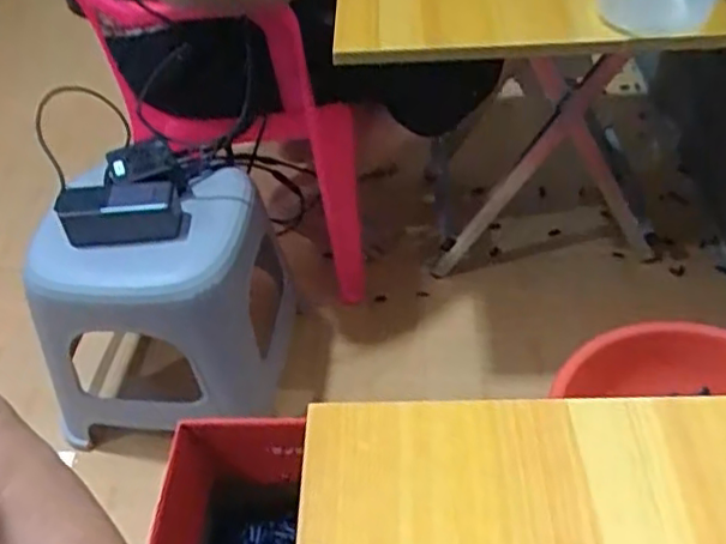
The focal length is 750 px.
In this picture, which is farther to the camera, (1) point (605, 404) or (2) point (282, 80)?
(2) point (282, 80)

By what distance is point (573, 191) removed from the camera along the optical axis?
128.2 centimetres

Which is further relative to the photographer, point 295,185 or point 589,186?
point 589,186

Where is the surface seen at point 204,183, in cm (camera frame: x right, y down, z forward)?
(-20.1, -11.2, 94.4)

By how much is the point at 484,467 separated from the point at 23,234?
1.180m

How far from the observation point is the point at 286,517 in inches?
33.78

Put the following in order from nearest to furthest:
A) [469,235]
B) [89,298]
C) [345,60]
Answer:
[345,60]
[89,298]
[469,235]

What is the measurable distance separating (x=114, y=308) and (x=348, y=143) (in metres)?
0.404

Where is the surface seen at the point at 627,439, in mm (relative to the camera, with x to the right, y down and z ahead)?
(151, 96, 426)

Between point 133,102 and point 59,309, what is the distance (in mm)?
296

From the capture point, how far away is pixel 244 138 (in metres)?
1.015

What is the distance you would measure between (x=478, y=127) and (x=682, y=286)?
43.1 cm

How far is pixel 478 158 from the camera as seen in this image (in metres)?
1.212

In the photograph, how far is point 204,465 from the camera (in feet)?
2.789

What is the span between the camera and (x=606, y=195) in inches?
49.12

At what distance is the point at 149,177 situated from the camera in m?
0.863

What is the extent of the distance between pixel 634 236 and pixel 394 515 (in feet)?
3.198

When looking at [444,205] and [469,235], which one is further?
[444,205]

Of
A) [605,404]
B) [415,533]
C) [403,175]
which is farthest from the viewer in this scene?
[403,175]

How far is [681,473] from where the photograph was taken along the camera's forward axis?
1.358 ft

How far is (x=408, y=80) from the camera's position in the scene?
3.341ft

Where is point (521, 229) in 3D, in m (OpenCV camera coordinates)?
(0.284, -0.076, 1.337)

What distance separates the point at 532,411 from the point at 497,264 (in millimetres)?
864
